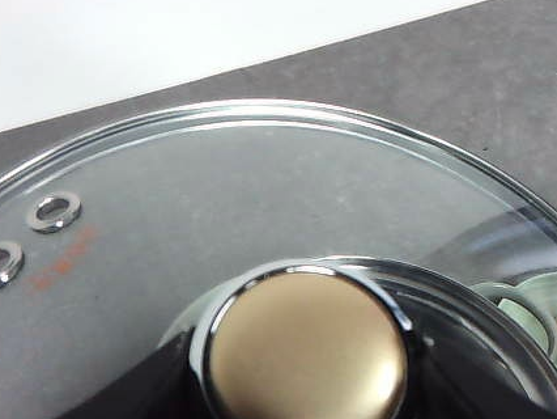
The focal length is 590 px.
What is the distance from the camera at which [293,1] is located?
2.582ft

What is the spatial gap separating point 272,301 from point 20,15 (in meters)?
0.641

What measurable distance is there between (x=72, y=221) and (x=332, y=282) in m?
0.113

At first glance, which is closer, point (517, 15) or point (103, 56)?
point (103, 56)

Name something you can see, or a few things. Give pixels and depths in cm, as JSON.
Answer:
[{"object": "lid", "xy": [139, 224], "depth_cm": 20.1}]

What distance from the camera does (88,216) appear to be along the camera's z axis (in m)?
0.197

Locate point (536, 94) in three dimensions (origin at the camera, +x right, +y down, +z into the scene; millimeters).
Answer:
(337, -149, 767)

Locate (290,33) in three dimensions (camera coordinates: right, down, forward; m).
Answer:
(0.017, -0.240, 0.817)

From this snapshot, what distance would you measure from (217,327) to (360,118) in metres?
0.129

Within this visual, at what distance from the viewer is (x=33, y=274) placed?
7.46 inches

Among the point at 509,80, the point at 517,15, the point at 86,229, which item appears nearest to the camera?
the point at 86,229

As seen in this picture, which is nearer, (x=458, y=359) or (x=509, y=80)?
(x=458, y=359)

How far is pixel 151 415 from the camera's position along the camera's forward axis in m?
0.094

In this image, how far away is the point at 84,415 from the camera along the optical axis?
9.1 centimetres

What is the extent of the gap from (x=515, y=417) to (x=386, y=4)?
2.767 feet

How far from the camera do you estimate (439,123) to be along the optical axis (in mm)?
728

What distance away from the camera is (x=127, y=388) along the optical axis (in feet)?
0.330

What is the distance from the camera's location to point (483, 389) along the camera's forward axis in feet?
0.315
